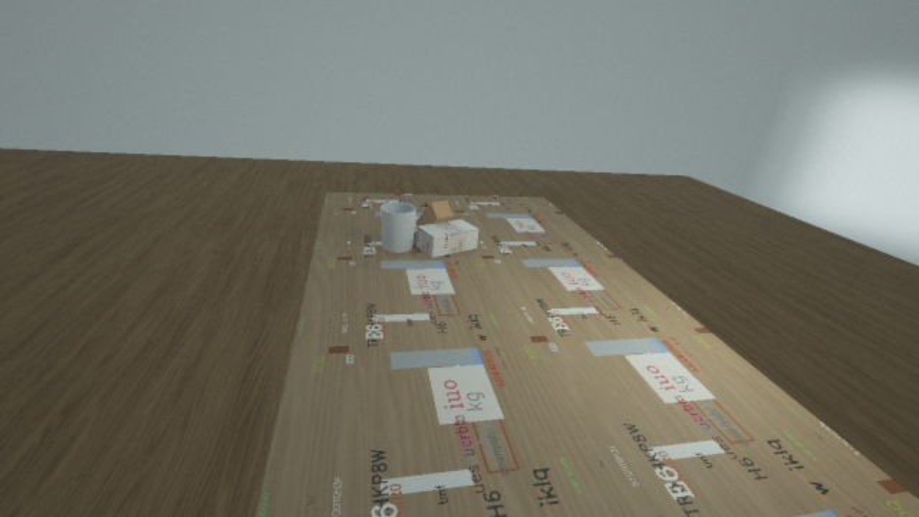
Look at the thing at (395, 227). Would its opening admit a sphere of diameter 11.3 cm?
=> no
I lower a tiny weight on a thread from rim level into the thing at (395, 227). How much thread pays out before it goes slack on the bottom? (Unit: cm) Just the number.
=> 8.1
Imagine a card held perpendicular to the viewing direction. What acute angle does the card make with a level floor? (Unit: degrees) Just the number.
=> 65
